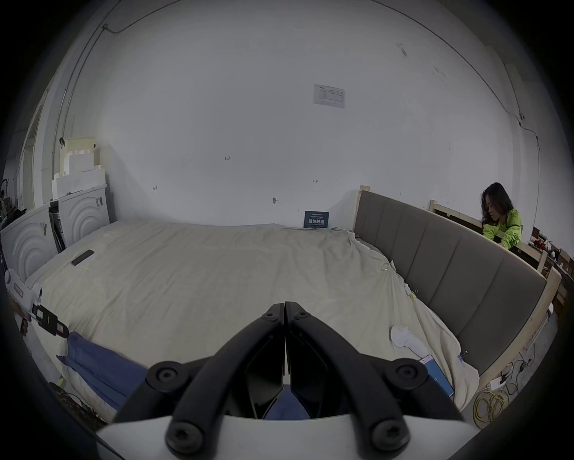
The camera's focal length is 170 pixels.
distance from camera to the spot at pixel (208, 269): 613 millimeters
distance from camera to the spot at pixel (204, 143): 1002 millimeters
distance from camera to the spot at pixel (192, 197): 1126 millimeters
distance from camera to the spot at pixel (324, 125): 1006 millimeters
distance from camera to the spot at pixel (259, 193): 1148 millimeters
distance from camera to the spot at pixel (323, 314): 450 millimeters
